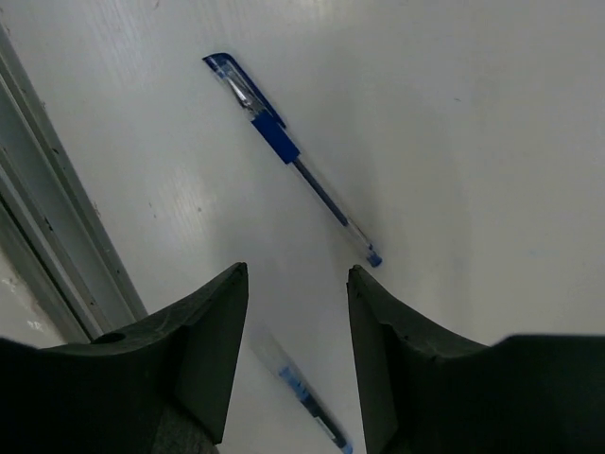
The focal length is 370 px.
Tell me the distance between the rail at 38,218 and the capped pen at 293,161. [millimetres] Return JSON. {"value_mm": 158}
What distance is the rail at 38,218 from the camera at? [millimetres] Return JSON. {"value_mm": 219}
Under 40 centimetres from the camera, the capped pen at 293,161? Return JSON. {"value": true}
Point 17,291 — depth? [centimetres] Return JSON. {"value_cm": 23.6}
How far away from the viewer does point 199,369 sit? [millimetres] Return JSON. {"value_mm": 88}
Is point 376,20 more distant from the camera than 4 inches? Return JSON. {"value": true}
